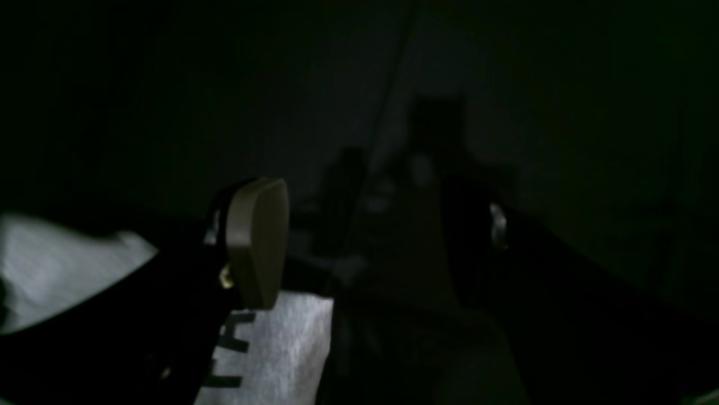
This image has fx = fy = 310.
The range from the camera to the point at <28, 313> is 188 millimetres.
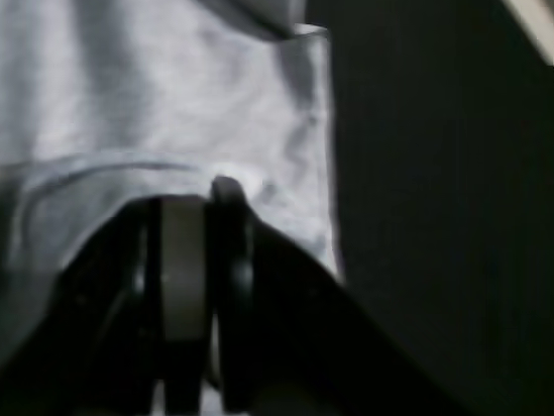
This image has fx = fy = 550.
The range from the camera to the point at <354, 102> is 359 millimetres.
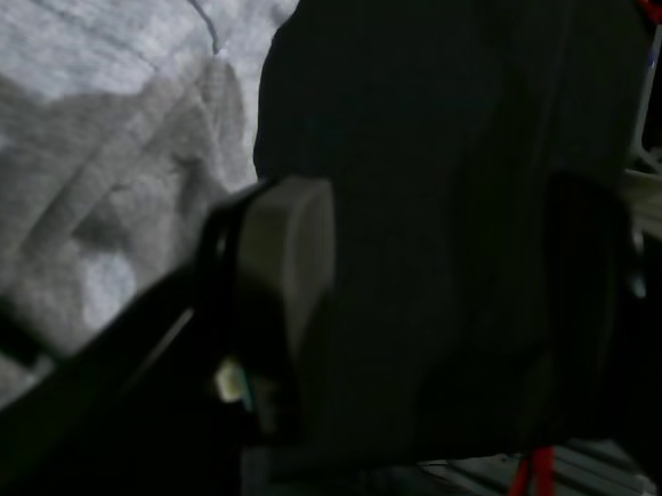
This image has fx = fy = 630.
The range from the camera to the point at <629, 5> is 470 millimetres.
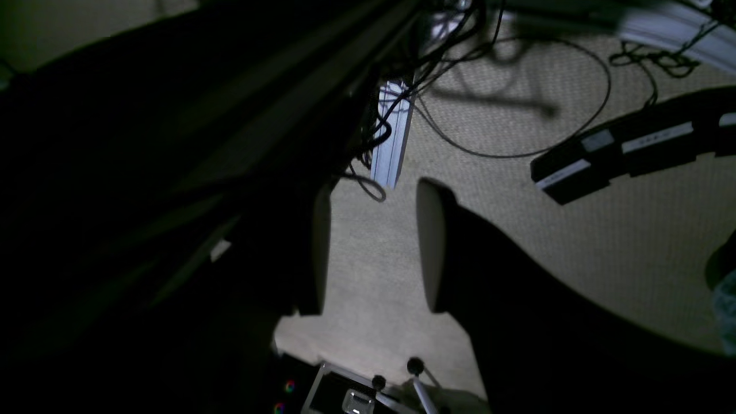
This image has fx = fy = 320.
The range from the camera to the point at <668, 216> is 632 millimetres.
